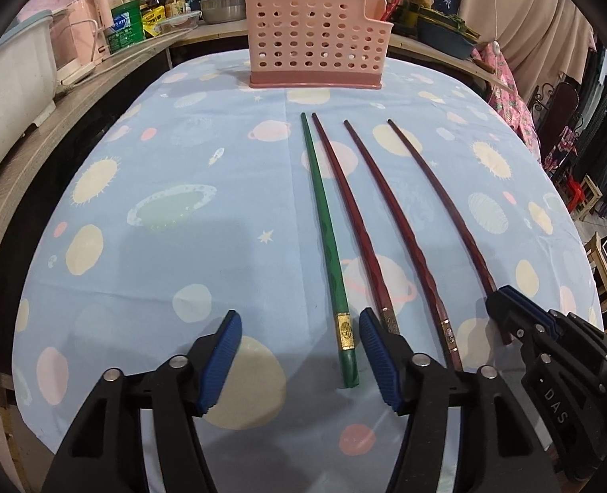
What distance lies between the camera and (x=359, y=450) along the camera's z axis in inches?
3.55

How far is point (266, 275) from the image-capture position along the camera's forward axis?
0.139 metres

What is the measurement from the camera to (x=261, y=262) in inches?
5.63

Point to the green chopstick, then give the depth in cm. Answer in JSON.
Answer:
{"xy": [330, 253], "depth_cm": 14.5}

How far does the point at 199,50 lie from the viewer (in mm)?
454

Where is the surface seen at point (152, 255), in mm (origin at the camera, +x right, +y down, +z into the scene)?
(-100, 6, 141)

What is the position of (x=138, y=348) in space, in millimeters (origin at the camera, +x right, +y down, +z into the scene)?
(-96, 59, 110)

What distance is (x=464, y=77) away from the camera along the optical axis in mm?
573

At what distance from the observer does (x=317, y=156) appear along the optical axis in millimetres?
192

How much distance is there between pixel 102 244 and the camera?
0.143m

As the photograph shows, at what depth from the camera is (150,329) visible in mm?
117

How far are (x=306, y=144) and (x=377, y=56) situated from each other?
0.198 metres

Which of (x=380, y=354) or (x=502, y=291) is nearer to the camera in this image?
(x=380, y=354)

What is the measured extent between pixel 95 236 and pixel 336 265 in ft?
0.620

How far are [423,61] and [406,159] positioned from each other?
0.647m

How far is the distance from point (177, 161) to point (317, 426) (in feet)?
0.730

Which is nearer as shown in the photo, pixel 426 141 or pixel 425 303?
pixel 425 303

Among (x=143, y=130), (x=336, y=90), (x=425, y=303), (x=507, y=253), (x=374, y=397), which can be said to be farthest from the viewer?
(x=336, y=90)
